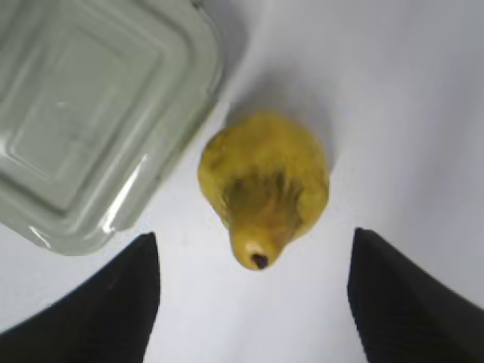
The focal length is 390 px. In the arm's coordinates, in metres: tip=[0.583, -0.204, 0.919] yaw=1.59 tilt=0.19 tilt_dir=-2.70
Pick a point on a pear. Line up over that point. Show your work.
Pear: pixel (268, 181)
Going straight down, the gripper lands at: (259, 211)
Offset right in the picture ≈ 0.004 m
Offset up in the picture ≈ 0.009 m
Picture right, in the arm's axes = (cos(yaw), sin(yaw)) = (cos(1.59), sin(1.59)) = (-0.019, 1.000)
Picture up, in the arm's axes = (-sin(yaw), cos(yaw)) = (-1.000, -0.019)
Move = offset right · picture right + offset up · picture up = 0.004 · (-0.019, 1.000) + 0.009 · (-1.000, -0.019) = (-0.009, 0.004) m
Goal = tip + move = (0.583, -0.204) + (-0.009, 0.004) = (0.574, -0.200) m
Length of the move = √((-0.009)² + 0.004²) = 0.010 m
Lined up before the move (within 0.02 m)? 0.010 < 0.02, so yes
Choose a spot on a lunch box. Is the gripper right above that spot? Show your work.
Lunch box: pixel (88, 120)
Going straight down, the gripper lands at: (259, 211)
Offset right in the picture ≈ -0.080 m
Offset up in the picture ≈ 0.034 m
Picture right, in the arm's axes = (cos(yaw), sin(yaw)) = (cos(1.59), sin(1.59)) = (-0.019, 1.000)
Picture up, in the arm's axes = (-sin(yaw), cos(yaw)) = (-1.000, -0.019)
Move = offset right · picture right + offset up · picture up = -0.080 · (-0.019, 1.000) + 0.034 · (-1.000, -0.019) = (-0.032, -0.081) m
Goal = tip + move = (0.583, -0.204) + (-0.032, -0.081) = (0.551, -0.285) m
Length of the move = √((-0.032)² + (-0.081)²) = 0.087 m
Lined up (within 0.02 m)? 0.087 ≥ 0.02, so no
